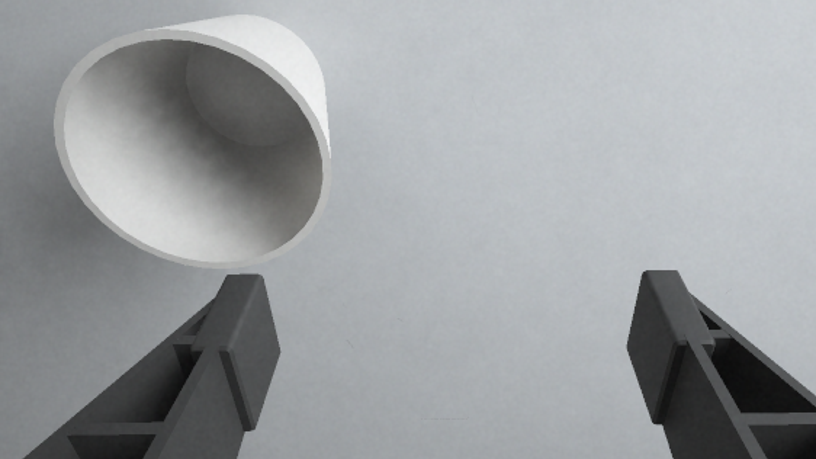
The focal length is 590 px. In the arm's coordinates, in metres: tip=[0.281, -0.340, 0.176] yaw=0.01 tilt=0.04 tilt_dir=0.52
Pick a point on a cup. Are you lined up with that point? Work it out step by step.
Cup: at (199, 140)
Going straight down, the gripper lands at: (437, 52)
Offset right in the picture ≈ -0.106 m
Offset up in the picture ≈ -0.033 m
Picture right, in the arm's axes = (cos(yaw), sin(yaw)) = (cos(0.01), sin(0.01)) = (1.000, 0.010)
Picture up, in the arm's axes = (-sin(yaw), cos(yaw)) = (-0.010, 1.000)
Move = offset right · picture right + offset up · picture up = -0.106 · (1.000, 0.010) + (-0.033) · (-0.010, 1.000) = (-0.106, -0.034) m
Target = tip + move = (0.281, -0.340) + (-0.106, -0.034) = (0.175, -0.374) m
Length of the move = √((-0.106)² + (-0.034)²) = 0.111 m
Lined up (within 0.02 m)? 0.111 ≥ 0.02, so no
